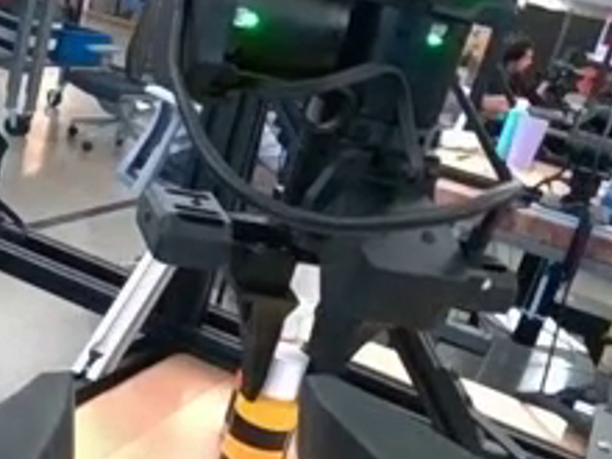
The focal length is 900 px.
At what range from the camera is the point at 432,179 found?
0.423 m

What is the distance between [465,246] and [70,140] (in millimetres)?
4813

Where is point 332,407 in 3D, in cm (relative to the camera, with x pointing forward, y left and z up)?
(9.8, -0.2, -1.9)

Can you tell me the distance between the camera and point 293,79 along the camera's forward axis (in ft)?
1.249

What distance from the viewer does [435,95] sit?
1.321 feet

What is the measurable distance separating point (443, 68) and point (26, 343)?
7.695 feet

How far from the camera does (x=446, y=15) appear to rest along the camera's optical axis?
390mm

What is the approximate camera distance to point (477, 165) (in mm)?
2173

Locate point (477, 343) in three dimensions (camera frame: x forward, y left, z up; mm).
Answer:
(3149, -542, -378)

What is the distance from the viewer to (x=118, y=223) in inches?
148.33

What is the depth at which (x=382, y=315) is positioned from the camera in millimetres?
402

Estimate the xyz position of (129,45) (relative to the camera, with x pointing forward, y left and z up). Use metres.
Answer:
(5.070, 1.003, 1.041)

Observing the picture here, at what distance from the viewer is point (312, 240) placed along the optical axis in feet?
1.343

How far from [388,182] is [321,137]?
3.5 cm

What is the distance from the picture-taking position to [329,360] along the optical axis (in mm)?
469

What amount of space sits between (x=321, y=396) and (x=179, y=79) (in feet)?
0.919
